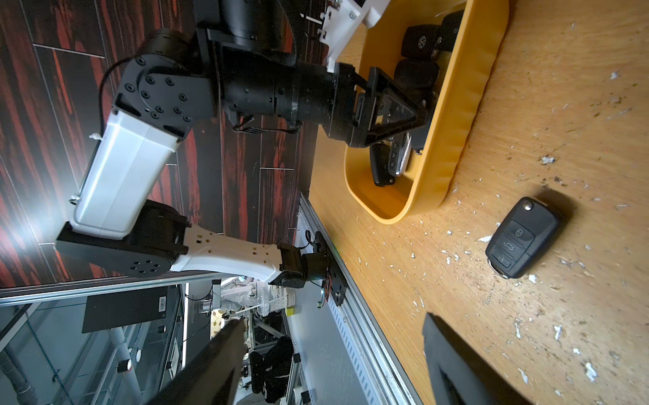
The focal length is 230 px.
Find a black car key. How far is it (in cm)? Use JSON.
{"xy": [521, 238], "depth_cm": 17.9}
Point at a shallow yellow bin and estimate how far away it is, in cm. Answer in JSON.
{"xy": [417, 190], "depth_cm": 21.9}
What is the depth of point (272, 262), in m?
0.481
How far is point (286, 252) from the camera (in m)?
0.524
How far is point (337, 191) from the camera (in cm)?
53.9
